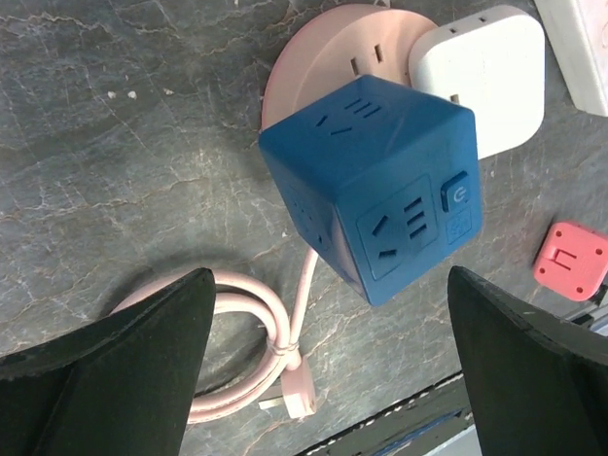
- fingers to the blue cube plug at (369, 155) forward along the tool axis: 2.1 cm
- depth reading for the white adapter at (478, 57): 17.5 cm
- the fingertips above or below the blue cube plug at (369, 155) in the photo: below
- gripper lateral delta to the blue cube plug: 1.3 cm to the right
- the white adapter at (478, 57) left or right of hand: right
